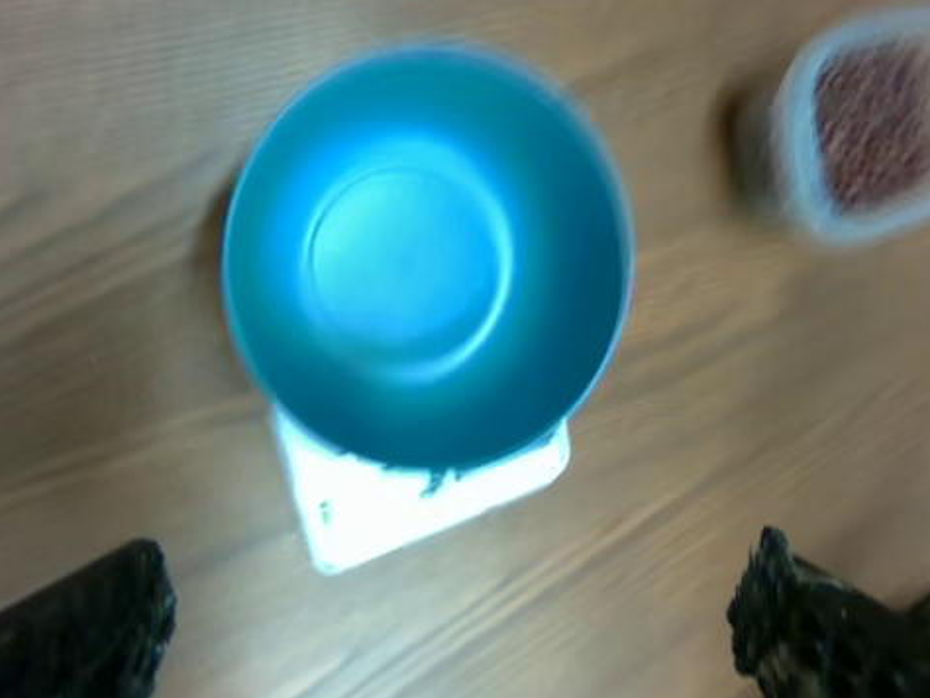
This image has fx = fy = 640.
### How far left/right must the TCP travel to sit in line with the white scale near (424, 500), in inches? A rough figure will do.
left: 1in

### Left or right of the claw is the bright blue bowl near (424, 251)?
left

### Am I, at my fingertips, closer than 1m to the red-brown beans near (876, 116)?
yes

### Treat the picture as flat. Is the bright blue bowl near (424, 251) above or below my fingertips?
above

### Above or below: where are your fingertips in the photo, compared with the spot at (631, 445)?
below

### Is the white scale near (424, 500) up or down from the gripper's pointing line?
down

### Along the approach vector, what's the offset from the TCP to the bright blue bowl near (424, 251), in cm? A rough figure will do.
23cm

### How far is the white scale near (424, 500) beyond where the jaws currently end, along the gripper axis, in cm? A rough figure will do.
21cm

